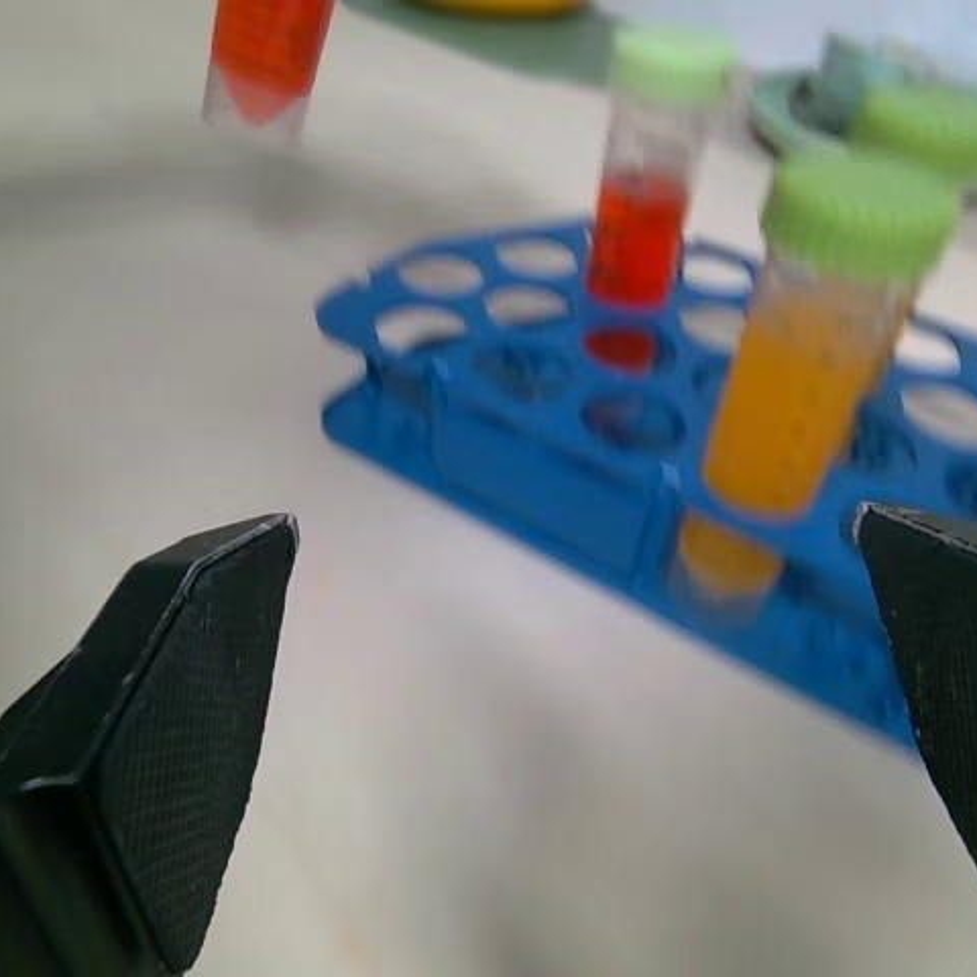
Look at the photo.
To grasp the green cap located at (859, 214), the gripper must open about 3.2 cm.
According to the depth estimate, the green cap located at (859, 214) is 14.1 cm from the camera.
